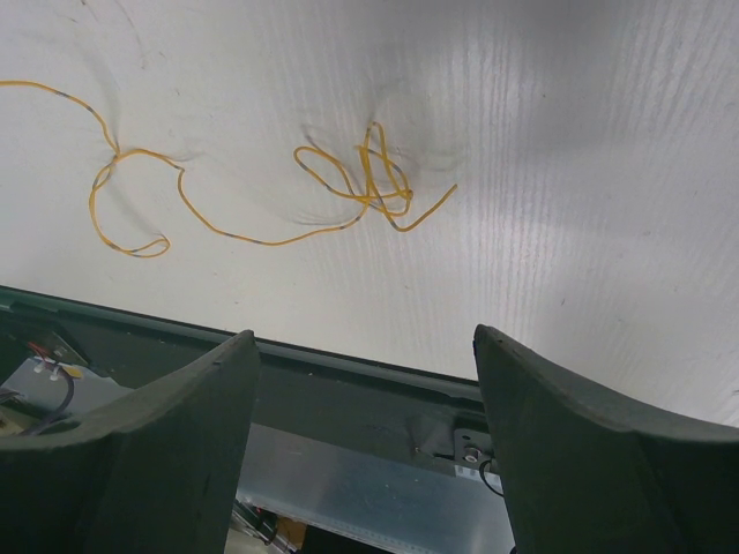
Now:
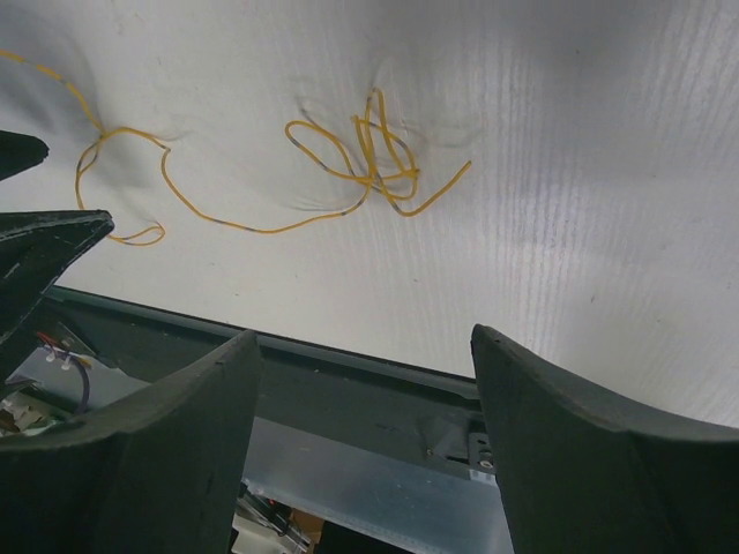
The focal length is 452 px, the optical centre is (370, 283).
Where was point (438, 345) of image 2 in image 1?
[426, 347]
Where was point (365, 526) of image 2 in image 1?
[352, 530]
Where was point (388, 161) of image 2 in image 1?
[385, 182]
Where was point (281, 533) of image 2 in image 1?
[267, 542]
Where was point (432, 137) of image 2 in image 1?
[423, 163]
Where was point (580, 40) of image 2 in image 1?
[546, 87]
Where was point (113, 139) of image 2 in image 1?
[128, 159]
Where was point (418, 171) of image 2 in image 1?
[411, 191]
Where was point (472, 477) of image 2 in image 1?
[458, 473]
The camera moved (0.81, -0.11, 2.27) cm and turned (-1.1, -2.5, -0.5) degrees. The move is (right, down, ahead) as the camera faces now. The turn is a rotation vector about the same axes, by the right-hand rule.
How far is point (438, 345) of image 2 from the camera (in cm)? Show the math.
Match in image 1: (426, 347)
Lens distortion: small
Without the rotation = (426, 347) rotated by (1.1, 2.5, 0.5) degrees = (445, 339)
Disparity in x = 445 − 438 = 7 px, too small to triangulate
Estimated depth ≈ 26.1 cm
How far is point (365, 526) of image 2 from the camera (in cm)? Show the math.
Match in image 1: (352, 530)
Lens distortion: small
Without the rotation = (352, 530) rotated by (1.1, 2.5, 0.5) degrees = (370, 519)
Disparity in y = 519 − 526 = -7 px, too small to triangulate
Estimated depth ≈ 72.5 cm
